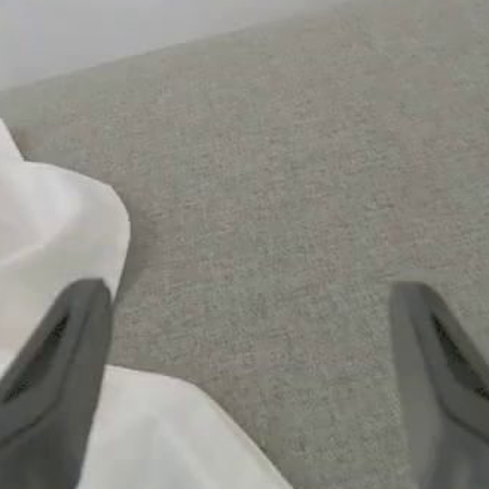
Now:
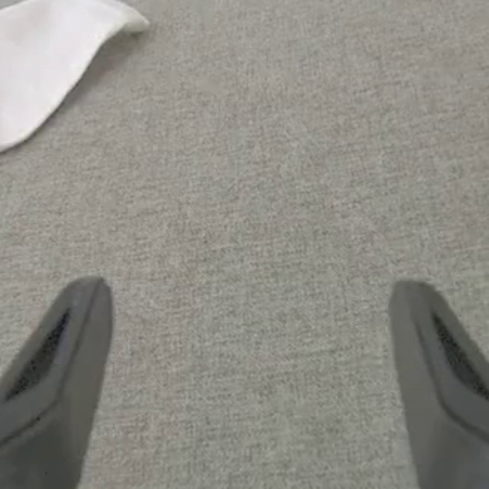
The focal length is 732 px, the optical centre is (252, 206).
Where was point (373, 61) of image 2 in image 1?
[170, 189]
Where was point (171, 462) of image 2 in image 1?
out of view
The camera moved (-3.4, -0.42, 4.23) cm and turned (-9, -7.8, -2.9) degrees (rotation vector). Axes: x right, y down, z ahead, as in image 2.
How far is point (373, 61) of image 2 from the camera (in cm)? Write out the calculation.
In image 1: (170, 189)
Lens distortion: small
Without the rotation = (170, 189) rotated by (9, 7.8, 2.9) degrees = (274, 71)
Parallax in x = 274 − 373 = -99 px
Pixels from centre = 274 − 252 = 22 px
Depth = (focal length × move right − pixels from centre × move ahead) / parallax = (732 × (-3.4) − 22 × 4.23) / (-99) = (-2488.8 − 93.06) / (-99) = -2581.86 / (-99) = 26.1 cm
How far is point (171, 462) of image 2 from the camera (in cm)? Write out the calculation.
In image 1: out of view, so can't triangulate
Depth by eye ≈ 18.1 cm
